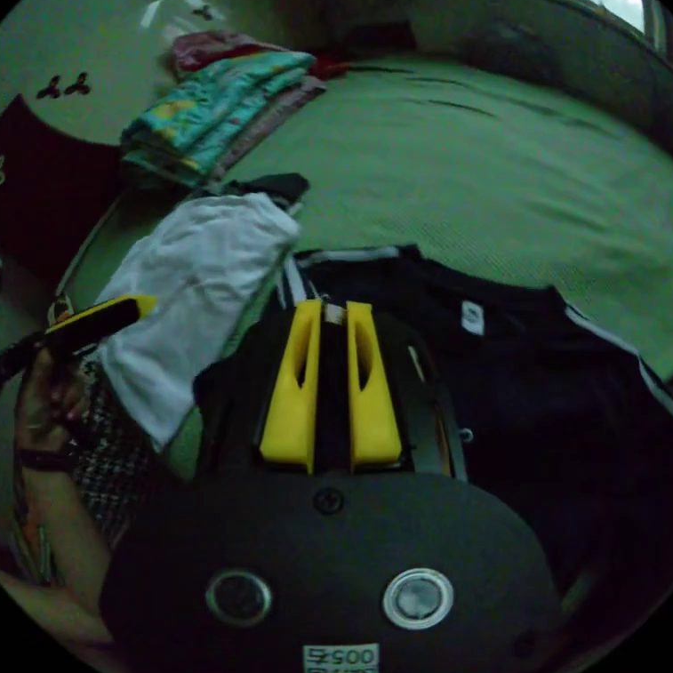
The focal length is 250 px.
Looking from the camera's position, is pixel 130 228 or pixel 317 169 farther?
pixel 130 228

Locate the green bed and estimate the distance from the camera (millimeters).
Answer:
(487, 148), 334 millimeters

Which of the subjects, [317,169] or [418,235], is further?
[317,169]

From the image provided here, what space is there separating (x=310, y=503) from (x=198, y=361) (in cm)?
31.5

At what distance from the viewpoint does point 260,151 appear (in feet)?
1.632

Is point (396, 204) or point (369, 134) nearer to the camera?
point (396, 204)

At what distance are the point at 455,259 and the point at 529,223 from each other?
143 millimetres

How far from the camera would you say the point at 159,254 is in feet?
1.110

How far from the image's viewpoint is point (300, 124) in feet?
1.664

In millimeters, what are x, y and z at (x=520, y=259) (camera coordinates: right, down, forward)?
(235, -93, 255)

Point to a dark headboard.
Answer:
(24,181)

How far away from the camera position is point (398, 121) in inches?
16.53

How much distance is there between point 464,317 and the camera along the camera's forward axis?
247 mm

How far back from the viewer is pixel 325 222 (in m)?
0.337

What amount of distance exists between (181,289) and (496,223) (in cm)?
45.7

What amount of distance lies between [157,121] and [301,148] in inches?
14.08

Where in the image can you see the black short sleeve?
(531,378)

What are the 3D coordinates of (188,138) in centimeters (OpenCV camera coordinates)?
(-32.3, -41.5, 36.7)

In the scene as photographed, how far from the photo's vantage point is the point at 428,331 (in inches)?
9.85

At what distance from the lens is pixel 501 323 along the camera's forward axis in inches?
9.35
